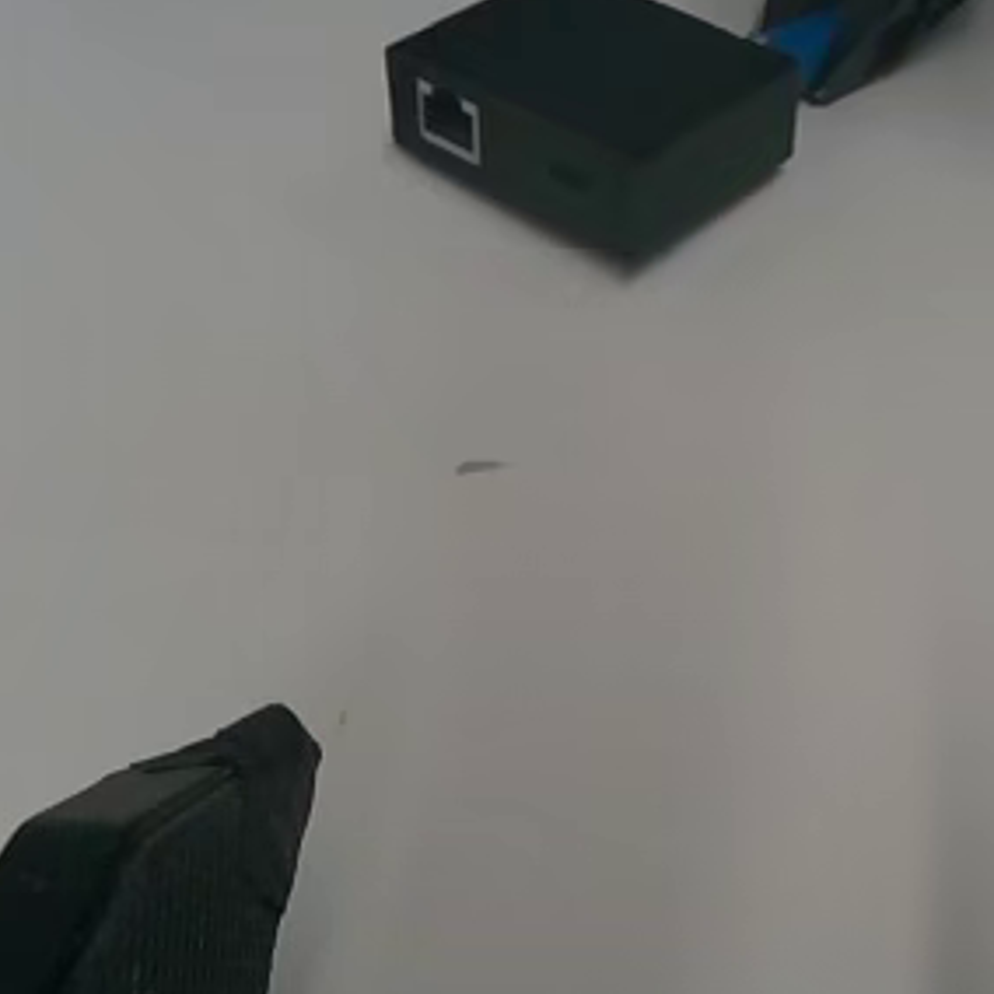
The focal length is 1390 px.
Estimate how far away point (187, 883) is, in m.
0.079
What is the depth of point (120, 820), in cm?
7.6
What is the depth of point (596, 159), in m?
0.215
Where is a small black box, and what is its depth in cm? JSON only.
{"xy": [579, 99], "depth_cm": 22.1}
